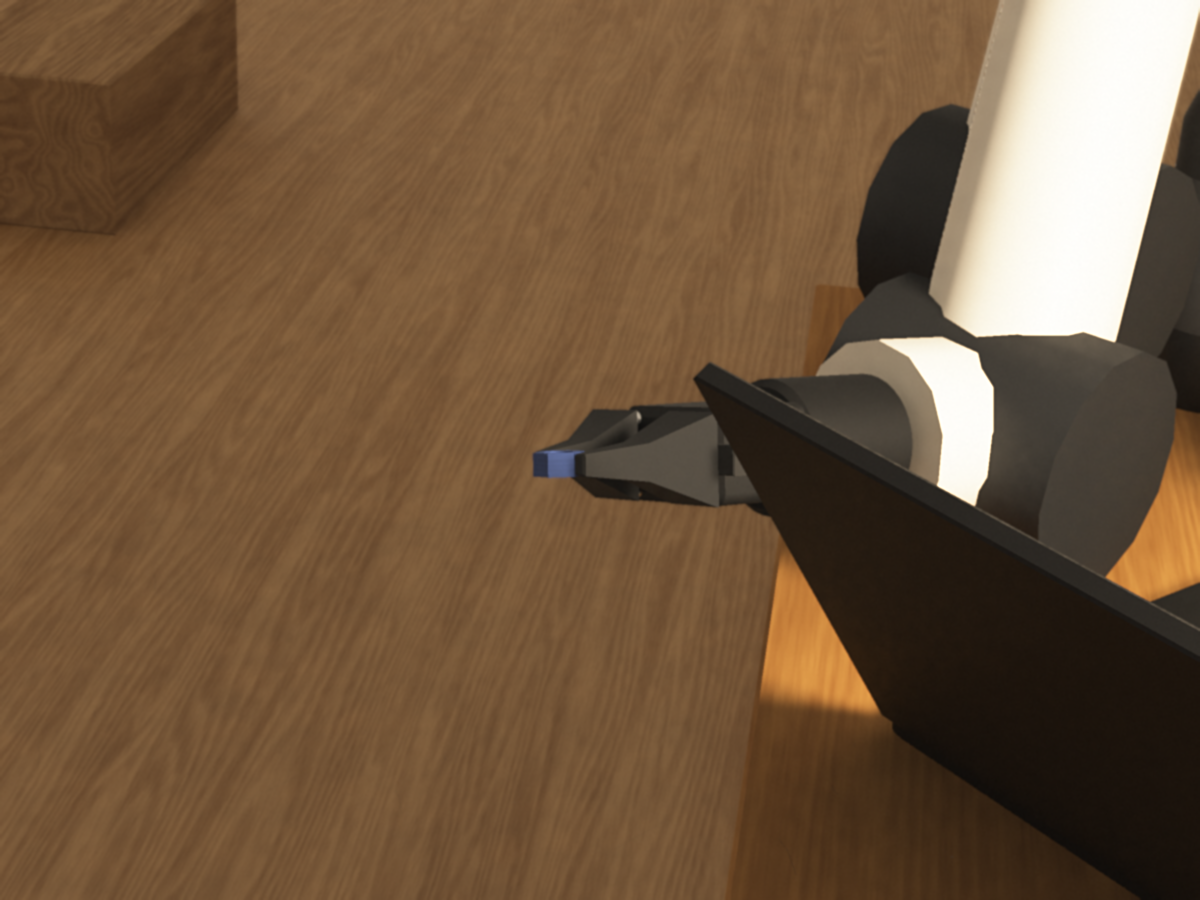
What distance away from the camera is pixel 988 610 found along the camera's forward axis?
651 mm

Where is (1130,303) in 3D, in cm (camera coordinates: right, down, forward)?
(22.7, -6.3, 96.7)

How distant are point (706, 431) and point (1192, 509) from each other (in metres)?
0.315

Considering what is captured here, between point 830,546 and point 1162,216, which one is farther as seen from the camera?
point 1162,216

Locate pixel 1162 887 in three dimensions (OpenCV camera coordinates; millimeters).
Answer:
(180, 140, 722)

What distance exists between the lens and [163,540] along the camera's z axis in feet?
8.501

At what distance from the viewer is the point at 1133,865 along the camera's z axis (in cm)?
72.8

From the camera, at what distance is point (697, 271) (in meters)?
3.451

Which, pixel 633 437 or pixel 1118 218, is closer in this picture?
pixel 633 437

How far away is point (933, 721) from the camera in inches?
30.74

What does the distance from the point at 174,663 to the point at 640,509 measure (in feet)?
2.082

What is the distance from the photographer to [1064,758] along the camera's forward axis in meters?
0.699

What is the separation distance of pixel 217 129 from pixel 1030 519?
323.2 cm

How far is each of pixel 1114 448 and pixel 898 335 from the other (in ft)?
0.317

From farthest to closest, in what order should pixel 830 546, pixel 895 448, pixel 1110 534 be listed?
1. pixel 1110 534
2. pixel 895 448
3. pixel 830 546

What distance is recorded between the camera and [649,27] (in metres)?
4.712

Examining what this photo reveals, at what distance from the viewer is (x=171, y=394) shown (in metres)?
2.951

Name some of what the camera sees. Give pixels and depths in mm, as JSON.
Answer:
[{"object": "nut", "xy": [554, 463], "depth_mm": 788}]
